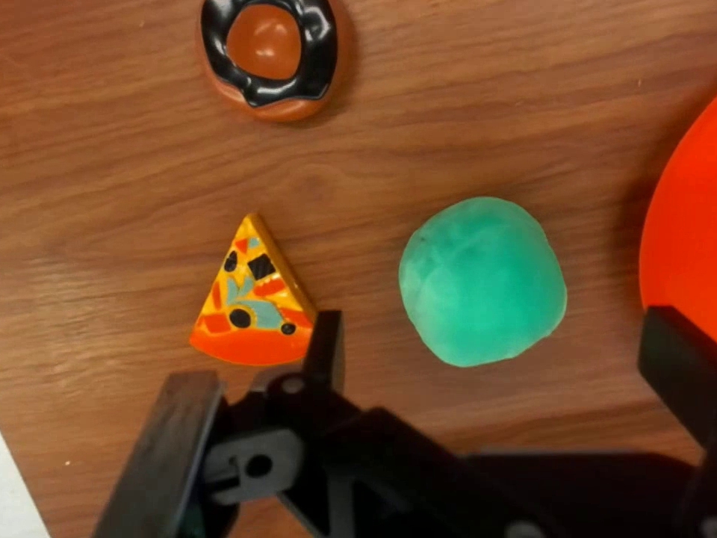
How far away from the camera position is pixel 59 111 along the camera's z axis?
0.252 metres

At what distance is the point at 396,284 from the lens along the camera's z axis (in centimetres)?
25.3

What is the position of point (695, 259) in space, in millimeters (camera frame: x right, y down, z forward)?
(144, -4, 224)

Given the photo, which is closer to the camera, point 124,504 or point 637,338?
point 124,504

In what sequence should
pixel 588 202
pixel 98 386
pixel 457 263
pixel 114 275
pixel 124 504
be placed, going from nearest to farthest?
pixel 124 504 < pixel 457 263 < pixel 588 202 < pixel 114 275 < pixel 98 386

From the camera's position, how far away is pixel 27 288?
283 mm

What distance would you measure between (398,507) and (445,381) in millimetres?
189

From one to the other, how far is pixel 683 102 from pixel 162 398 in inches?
8.51

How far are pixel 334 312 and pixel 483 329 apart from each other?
6.6cm

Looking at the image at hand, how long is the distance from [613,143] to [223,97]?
0.158m

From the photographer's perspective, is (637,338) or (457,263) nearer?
(457,263)

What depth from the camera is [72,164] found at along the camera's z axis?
0.849ft

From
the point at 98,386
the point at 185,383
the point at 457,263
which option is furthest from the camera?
the point at 98,386

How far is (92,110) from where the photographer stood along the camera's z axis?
0.818 feet

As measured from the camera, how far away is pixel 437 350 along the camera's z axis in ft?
0.672

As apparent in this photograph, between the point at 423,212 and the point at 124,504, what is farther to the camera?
the point at 423,212

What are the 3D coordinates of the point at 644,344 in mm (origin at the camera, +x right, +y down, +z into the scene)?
(84, 22, 155)

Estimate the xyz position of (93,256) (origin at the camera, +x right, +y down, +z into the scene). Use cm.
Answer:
(-12.6, -0.6, 27.2)

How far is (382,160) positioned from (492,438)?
148mm

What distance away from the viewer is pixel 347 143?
0.776 ft

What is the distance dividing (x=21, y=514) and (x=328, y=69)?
331 mm

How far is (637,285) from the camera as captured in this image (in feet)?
0.774

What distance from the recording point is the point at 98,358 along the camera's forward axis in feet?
0.953
